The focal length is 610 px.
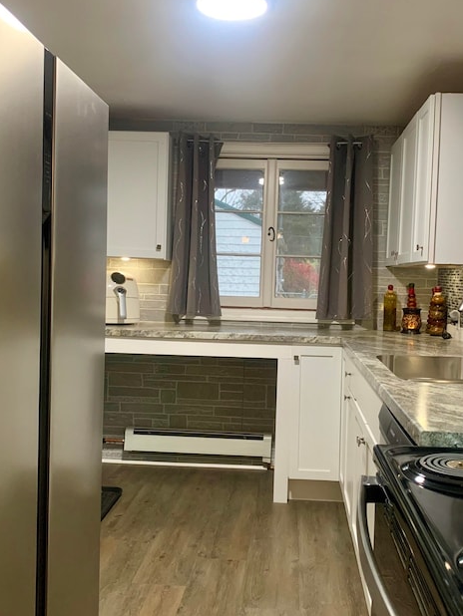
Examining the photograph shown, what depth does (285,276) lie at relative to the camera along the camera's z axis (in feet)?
14.1

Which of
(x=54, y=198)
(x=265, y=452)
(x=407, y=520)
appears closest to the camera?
(x=407, y=520)

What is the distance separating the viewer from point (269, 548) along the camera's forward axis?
9.30 ft

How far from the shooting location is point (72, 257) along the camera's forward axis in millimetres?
1490

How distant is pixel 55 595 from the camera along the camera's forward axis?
1.47 meters

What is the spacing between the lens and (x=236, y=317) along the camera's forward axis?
4.29 meters

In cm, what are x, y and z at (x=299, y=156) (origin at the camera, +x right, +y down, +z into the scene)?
(47, -104, 418)

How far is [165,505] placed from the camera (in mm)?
3357

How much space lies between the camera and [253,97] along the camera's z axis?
361 cm

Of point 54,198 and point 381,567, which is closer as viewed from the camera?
point 381,567

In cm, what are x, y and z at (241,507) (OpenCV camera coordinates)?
(6, 110, 335)

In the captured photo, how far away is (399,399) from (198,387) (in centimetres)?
262

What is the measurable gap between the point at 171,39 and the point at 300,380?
1883mm

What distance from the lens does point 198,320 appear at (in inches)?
170

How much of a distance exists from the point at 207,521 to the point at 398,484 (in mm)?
2246

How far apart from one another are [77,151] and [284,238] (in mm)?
2868

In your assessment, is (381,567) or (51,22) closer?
(381,567)

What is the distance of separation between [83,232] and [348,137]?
9.39ft

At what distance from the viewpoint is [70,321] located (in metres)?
1.50

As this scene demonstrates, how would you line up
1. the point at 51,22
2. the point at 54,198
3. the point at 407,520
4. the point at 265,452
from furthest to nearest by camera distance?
1. the point at 265,452
2. the point at 51,22
3. the point at 54,198
4. the point at 407,520

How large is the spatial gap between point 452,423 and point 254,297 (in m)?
2.89

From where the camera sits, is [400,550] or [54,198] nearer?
[400,550]

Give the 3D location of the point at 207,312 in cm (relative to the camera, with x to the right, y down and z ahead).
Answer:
(-16, 3, 411)
